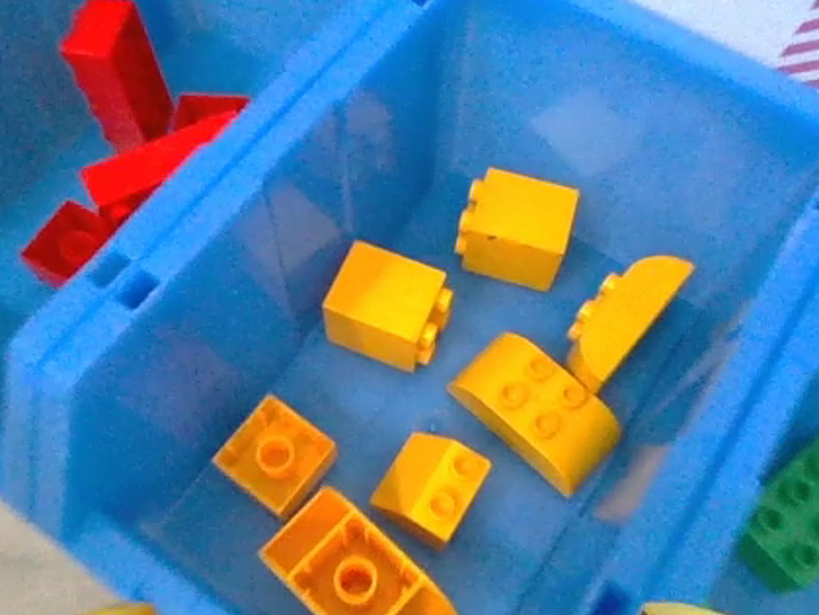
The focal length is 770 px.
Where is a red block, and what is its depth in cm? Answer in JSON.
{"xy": [108, 49], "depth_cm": 29.7}
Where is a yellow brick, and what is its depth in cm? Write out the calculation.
Pixel: (515, 387)
Edge pixels: (478, 355), (598, 462)
Size in pixels = sqrt((598 - 478)**2 + (462 - 355)**2) = 161 px
Actual size ~ 6.0 cm
Depth = focal length * actual size / size in pixels = 770 * 6.0 / 161 = 28.7 cm
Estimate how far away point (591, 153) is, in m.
0.288
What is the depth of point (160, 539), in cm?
28.0
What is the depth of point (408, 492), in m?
0.266
